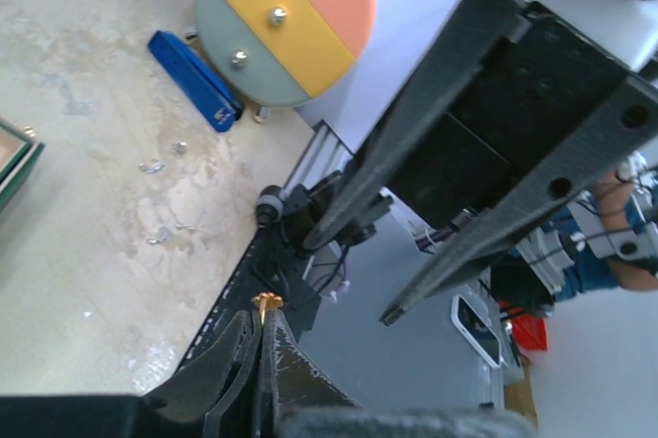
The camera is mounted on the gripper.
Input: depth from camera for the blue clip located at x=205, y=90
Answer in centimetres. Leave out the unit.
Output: 58.4
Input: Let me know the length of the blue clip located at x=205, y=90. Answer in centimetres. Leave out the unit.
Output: 15.0
